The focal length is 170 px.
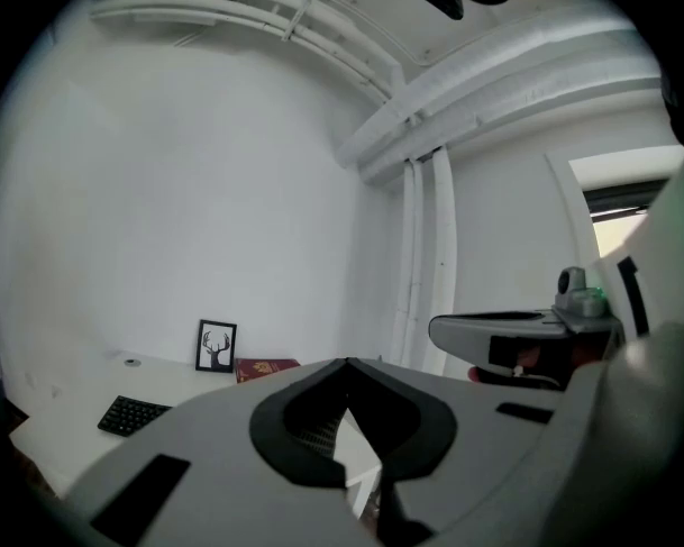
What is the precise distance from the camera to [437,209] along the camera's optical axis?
0.68 m

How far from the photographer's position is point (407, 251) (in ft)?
2.55

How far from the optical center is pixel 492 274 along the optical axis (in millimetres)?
631

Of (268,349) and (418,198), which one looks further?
(418,198)

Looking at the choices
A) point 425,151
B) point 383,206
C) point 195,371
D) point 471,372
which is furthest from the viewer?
point 383,206

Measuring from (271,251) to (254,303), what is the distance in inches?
9.77

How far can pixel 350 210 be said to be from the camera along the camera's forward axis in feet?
3.31

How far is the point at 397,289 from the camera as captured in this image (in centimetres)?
102.8

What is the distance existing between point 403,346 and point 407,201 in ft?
2.36

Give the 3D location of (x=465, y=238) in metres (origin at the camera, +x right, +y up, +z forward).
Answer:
(0.639, 0.178, 0.756)

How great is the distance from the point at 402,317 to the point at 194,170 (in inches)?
45.57

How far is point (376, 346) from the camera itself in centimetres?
105.2

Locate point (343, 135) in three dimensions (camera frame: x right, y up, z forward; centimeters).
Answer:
(1.0, 99.4, 101.4)

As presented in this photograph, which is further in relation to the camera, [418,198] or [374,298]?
[374,298]

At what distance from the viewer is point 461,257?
76.4cm

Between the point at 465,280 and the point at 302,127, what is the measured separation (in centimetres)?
127.6

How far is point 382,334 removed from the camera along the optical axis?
1.05 m

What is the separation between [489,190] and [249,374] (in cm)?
135.2

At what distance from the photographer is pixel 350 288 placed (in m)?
0.97

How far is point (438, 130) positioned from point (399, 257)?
0.76 meters

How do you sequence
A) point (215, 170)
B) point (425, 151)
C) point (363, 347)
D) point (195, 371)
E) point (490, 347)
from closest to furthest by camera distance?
point (490, 347) < point (195, 371) < point (215, 170) < point (425, 151) < point (363, 347)

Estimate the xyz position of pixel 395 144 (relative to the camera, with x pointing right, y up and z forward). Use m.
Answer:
(0.310, 0.739, 0.805)

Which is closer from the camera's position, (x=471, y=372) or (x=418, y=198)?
(x=471, y=372)
